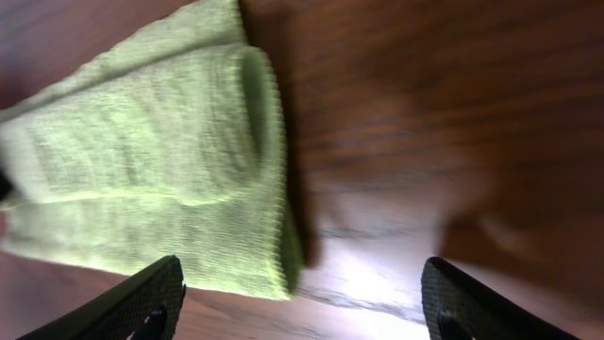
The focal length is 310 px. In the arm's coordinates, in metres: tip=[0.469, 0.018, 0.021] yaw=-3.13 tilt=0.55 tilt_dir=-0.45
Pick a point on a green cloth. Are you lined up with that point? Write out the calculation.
Green cloth: at (143, 145)
Going straight down, the gripper lands at: (336, 243)
Offset right in the image ≈ -0.096 m
Offset up in the image ≈ 0.034 m
Image right, in the arm's axes = (cos(yaw), sin(yaw)) = (cos(-3.13), sin(-3.13)) = (-1.000, -0.012)
Image up, in the arm's axes = (-sin(yaw), cos(yaw)) = (0.012, -1.000)
Move = offset right * image right + offset up * image up = -0.096 * (-1.000, -0.012) + 0.034 * (0.012, -1.000) = (0.096, -0.033) m
Goal = tip + move = (0.469, 0.018) + (0.096, -0.033) = (0.565, -0.015) m
Length of the move = sqrt(0.096^2 + (-0.033)^2) = 0.102 m
Lined up (within 0.02 m)? 0.102 >= 0.02, so no
